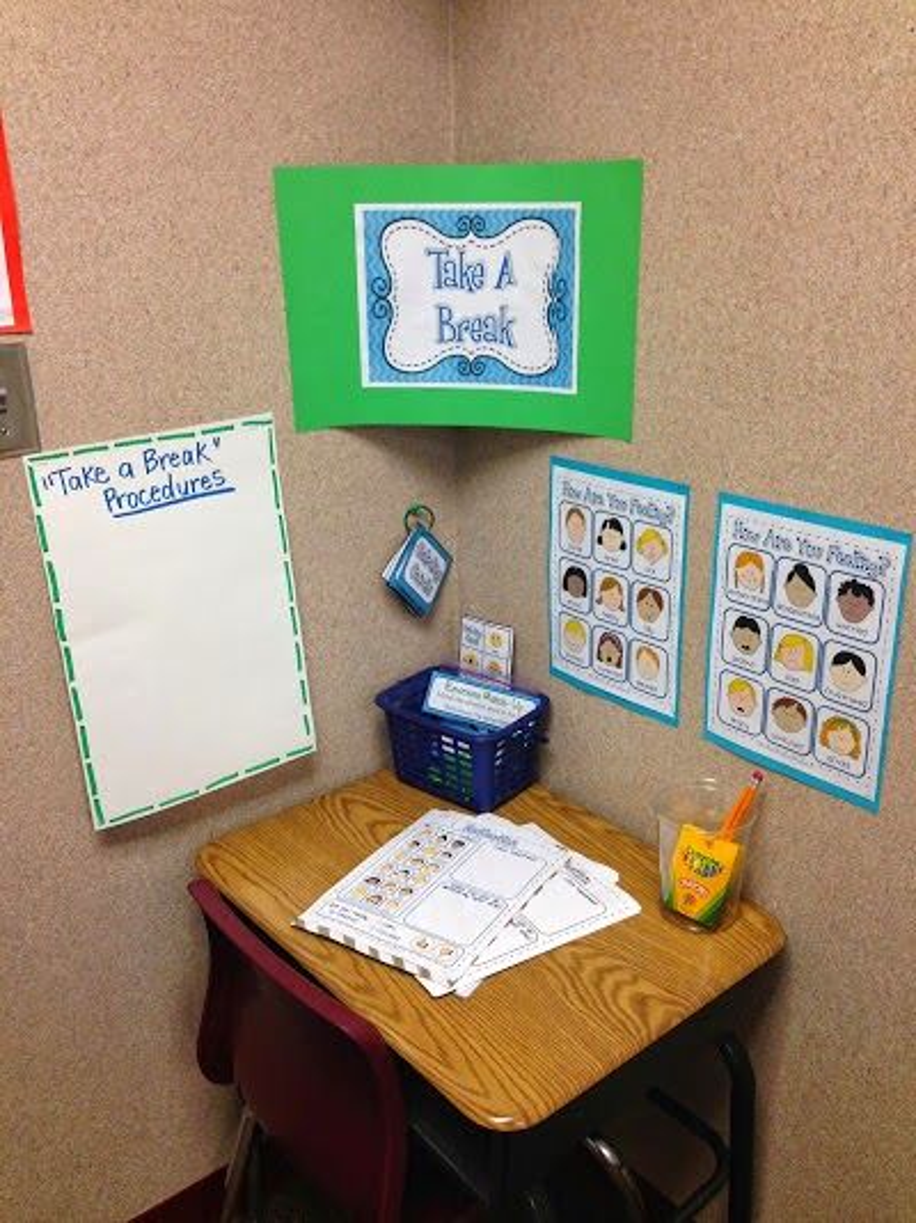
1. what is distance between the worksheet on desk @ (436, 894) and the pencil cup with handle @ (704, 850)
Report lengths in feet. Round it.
1
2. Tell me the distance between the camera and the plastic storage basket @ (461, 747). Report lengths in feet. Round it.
6
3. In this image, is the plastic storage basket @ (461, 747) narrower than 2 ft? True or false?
True.
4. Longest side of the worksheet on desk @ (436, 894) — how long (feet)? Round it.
1
